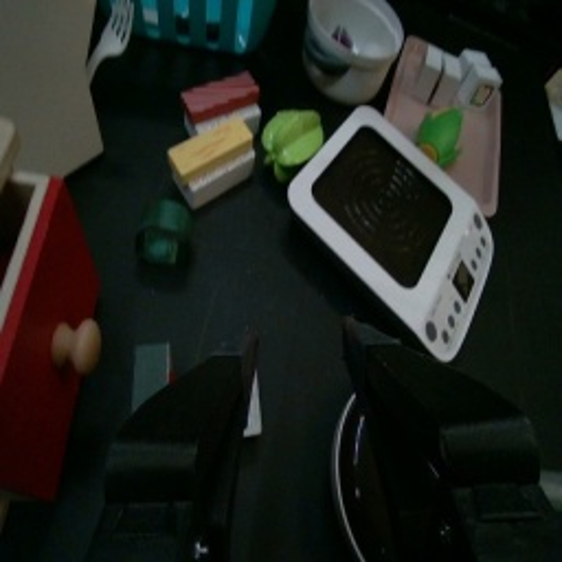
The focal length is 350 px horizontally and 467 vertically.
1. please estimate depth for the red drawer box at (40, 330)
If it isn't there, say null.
17.0 cm
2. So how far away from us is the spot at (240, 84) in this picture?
33.4 cm
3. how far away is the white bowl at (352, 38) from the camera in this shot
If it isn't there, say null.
42.6 cm
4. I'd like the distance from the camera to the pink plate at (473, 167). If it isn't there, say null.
40.5 cm
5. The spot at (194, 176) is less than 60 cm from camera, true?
Yes
